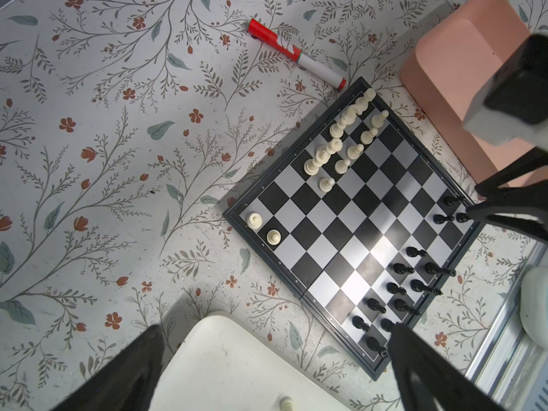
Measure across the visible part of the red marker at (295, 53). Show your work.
Physical size ≈ 14.4 cm
Opposite edges: (249, 24), (344, 85)
Size in pixels = √((344 − 249)² + (85 − 24)²) = 113 px
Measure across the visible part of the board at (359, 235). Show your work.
Physical size ≈ 24.6 cm
Opposite edges: (296, 295), (438, 163)
Size in pixels = √((438 − 296)² + (295 − 163)²) = 194 px
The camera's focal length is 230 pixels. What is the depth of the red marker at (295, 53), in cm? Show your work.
Depth = focal length × physical size ÷ size in pixels = 230 × 14.4 ÷ 113 = 29.3 cm
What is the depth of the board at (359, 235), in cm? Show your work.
Depth = focal length × physical size ÷ size in pixels = 230 × 24.6 ÷ 194 = 29.2 cm
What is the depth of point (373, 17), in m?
0.345
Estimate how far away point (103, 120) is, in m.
0.271
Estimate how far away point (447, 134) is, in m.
0.327
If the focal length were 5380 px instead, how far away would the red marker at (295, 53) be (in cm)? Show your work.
Depth = focal length × physical size ÷ size in pixels = 5380 × 14.4 ÷ 113 = 685.6 cm
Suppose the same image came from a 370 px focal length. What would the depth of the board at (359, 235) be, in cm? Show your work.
Depth = focal length × physical size ÷ size in pixels = 370 × 24.6 ÷ 194 = 46.9 cm
